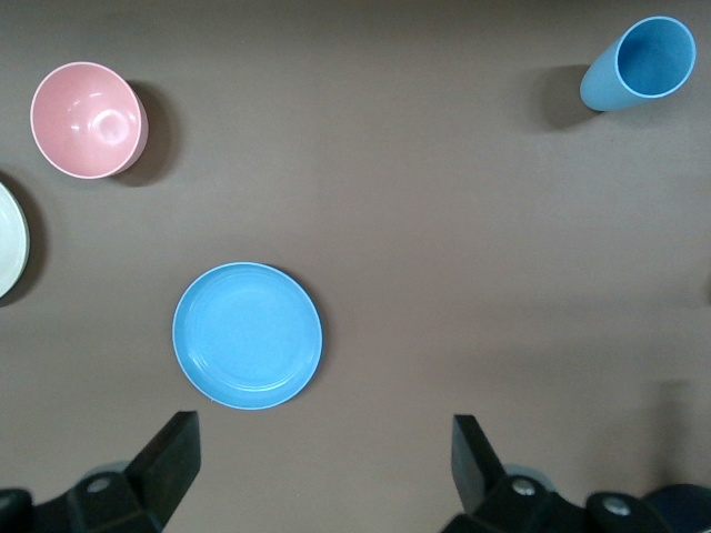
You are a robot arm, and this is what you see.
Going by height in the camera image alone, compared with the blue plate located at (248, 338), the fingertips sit lower.
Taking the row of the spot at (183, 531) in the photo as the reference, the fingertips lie above it.
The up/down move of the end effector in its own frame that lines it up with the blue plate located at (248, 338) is 3.3 inches down.
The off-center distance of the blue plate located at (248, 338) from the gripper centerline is 5.3 inches left.
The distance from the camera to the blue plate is 22.8 inches.
